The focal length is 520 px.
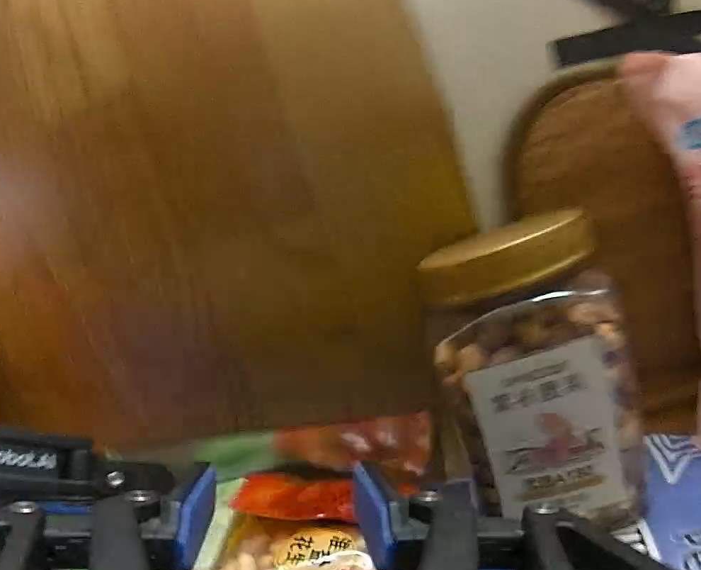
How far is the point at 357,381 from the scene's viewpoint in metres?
0.344

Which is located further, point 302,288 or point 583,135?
point 302,288

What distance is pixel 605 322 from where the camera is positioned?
0.706 feet

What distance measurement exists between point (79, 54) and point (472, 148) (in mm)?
262

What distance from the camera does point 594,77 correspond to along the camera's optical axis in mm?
275

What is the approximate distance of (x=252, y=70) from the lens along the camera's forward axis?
28.9cm

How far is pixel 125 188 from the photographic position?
0.324 m

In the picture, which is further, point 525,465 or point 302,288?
point 302,288

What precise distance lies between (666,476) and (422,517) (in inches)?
8.90

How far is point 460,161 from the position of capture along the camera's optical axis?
0.956 feet

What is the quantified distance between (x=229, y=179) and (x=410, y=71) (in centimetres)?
12.6

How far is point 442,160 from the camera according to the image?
0.292 m

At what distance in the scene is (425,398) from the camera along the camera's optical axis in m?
0.339

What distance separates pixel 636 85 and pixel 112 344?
1.294 ft

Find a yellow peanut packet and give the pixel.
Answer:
(303, 552)

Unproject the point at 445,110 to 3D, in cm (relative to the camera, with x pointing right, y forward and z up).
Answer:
(5.5, 28.2, 9.8)

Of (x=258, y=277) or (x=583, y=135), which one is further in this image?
(x=258, y=277)

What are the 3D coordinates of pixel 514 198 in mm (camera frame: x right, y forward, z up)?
(98, 301, 53)
